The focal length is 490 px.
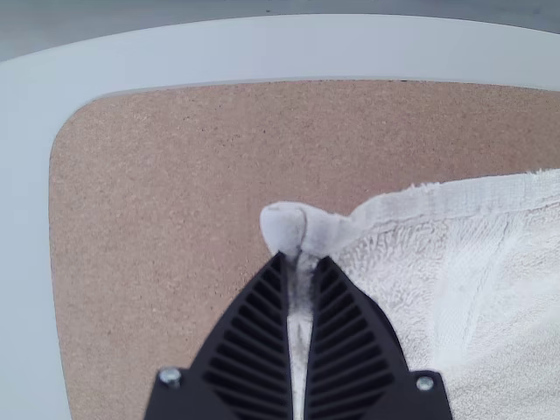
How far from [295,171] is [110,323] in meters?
0.136

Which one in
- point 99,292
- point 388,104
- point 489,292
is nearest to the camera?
point 489,292

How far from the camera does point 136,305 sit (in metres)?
0.251

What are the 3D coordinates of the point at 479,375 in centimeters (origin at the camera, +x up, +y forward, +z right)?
(-6.6, 18.1, 7.5)

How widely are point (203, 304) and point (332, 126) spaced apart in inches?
4.83

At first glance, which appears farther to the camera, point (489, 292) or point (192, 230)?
point (192, 230)

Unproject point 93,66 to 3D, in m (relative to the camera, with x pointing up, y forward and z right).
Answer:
(0.096, 0.262, -0.131)

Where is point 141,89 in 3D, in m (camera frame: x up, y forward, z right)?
(0.076, 0.264, -0.095)

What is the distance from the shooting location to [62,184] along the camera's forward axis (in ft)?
0.831

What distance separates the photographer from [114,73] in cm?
26.3

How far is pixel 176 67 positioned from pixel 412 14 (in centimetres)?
16.0

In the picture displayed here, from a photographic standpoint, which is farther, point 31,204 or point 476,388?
point 31,204

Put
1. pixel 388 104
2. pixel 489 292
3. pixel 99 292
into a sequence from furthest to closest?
pixel 388 104, pixel 99 292, pixel 489 292

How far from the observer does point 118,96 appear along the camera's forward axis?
0.261 meters

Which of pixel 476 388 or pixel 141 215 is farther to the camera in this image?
pixel 141 215

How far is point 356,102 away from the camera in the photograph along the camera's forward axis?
27.2cm

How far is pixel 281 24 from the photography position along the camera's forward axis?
0.903 ft

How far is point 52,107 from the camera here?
258 mm

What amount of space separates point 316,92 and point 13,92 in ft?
0.663

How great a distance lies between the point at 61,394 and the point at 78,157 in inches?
5.73

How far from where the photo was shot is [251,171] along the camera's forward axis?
263 mm

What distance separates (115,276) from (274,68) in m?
0.151

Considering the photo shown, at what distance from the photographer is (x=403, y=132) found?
27.3 centimetres
